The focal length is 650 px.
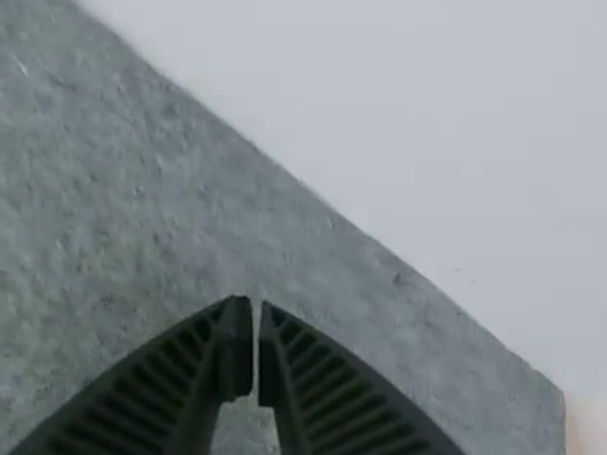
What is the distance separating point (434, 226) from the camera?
34.2 centimetres

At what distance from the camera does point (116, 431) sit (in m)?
0.091

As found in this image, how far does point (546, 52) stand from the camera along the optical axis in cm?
24.5

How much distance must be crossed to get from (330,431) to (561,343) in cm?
34.5

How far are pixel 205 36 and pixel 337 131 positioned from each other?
0.075m

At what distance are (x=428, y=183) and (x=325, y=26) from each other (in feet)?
0.329

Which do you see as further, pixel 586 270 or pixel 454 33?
pixel 586 270

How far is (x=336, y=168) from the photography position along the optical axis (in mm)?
319

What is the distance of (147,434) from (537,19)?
0.675 ft

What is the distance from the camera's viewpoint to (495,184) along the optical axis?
0.309 metres

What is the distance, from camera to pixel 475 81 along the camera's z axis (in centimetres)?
26.4

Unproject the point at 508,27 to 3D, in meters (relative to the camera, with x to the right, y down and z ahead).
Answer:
(0.076, -0.074, 0.240)

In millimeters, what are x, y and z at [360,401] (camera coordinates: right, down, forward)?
(8, 26, 100)

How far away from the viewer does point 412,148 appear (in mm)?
302

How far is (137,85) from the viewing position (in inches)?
10.65

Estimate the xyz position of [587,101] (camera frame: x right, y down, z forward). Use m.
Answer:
(0.111, -0.050, 0.259)

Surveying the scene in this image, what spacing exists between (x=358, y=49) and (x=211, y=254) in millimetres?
104

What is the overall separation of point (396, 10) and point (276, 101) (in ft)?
0.232

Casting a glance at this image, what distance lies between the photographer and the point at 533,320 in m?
0.389

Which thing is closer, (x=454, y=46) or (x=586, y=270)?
(x=454, y=46)
